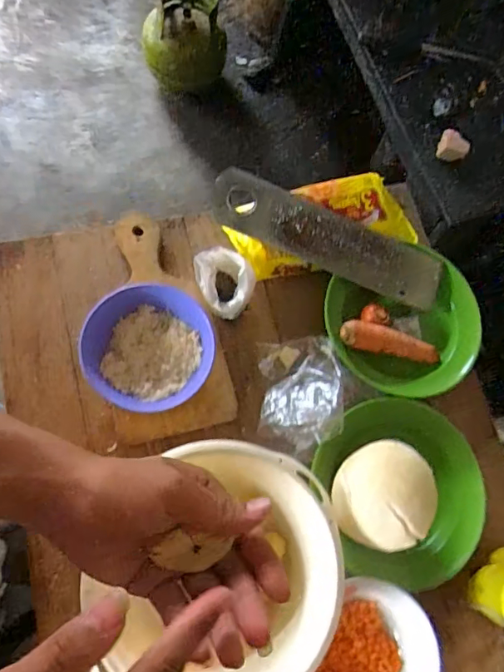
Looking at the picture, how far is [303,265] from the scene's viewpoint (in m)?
0.672

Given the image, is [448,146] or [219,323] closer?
[219,323]

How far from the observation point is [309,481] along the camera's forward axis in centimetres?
53.8

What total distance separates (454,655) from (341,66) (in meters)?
1.460

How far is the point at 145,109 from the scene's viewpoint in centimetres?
158.6

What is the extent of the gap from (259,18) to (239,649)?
5.907 ft

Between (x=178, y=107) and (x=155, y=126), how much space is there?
0.307 ft

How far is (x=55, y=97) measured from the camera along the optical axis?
155.7cm

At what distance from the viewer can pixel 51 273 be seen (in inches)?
25.16

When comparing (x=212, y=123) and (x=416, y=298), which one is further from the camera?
(x=212, y=123)

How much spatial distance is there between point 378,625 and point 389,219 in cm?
50.3

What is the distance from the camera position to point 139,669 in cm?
23.1

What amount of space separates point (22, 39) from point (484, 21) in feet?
4.400

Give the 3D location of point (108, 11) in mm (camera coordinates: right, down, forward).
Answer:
(-465, -1052, 1664)

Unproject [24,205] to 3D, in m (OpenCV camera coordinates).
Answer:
(-0.652, -0.375, 1.471)

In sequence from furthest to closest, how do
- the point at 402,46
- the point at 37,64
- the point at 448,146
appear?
the point at 37,64
the point at 402,46
the point at 448,146

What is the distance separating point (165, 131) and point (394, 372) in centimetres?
125.9

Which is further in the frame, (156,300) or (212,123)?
(212,123)

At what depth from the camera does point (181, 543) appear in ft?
0.985

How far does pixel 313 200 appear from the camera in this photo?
27.09 inches

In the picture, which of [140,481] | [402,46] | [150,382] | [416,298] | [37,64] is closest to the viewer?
[140,481]

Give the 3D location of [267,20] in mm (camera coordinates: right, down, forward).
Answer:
(48, -993, 1617)

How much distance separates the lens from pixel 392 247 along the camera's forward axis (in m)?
0.698
